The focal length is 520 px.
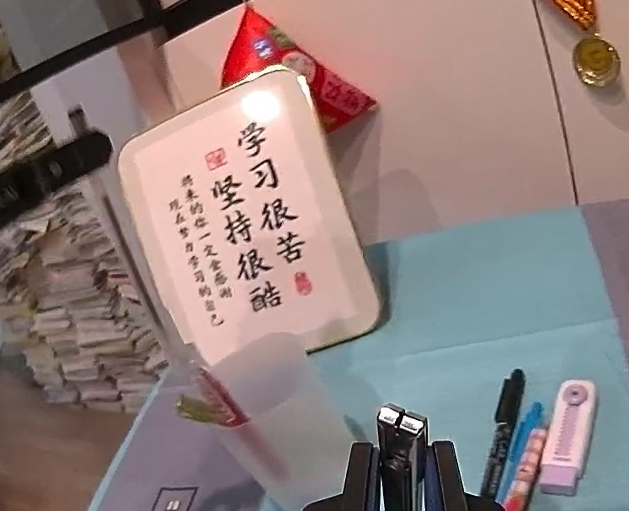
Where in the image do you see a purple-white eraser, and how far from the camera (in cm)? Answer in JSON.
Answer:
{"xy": [568, 439], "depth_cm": 25.3}

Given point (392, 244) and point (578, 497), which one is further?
point (392, 244)

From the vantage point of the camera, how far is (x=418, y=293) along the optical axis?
0.459 m

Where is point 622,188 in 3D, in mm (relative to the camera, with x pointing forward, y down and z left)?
(607, -103, -408)

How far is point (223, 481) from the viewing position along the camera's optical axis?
35.9cm

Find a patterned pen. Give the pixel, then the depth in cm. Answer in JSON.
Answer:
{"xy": [526, 481], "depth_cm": 24.4}

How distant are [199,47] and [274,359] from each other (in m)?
0.568

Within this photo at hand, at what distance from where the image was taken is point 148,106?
74.2cm

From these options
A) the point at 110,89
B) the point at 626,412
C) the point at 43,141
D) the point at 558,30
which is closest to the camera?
the point at 626,412

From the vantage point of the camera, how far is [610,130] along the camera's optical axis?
1.881 ft

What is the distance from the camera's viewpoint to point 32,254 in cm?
123.5

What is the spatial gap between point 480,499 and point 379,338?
34.1 cm

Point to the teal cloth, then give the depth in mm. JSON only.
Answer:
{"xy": [471, 295], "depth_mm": 425}

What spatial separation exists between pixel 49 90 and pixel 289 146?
0.582 m

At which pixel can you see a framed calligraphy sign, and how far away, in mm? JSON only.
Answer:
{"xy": [253, 220], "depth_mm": 447}

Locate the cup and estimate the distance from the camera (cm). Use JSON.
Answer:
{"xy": [278, 413], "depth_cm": 26.1}

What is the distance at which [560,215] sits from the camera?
0.472m

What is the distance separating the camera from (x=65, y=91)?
0.760 metres

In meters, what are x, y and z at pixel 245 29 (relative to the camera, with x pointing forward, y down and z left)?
(0.631, -0.296, 0.098)

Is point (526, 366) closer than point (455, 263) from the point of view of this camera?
Yes

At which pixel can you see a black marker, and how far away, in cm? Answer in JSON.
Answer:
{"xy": [505, 430], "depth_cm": 28.9}

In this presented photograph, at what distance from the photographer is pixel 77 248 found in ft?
3.693

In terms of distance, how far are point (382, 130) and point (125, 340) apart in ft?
2.921
